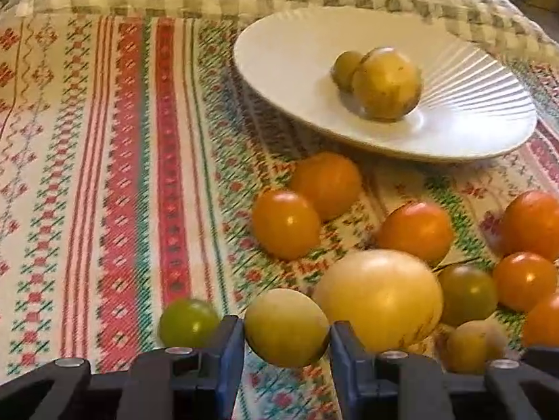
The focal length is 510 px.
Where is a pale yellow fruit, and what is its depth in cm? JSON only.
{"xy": [385, 79], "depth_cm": 32.5}
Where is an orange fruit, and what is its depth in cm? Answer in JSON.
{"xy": [328, 180], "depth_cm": 26.3}
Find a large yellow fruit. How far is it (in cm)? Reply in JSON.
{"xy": [385, 293], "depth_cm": 19.0}
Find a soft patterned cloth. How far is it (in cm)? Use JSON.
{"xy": [110, 152], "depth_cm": 30.2}
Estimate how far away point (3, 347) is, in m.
0.193
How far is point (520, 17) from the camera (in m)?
0.485
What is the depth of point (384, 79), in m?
0.325
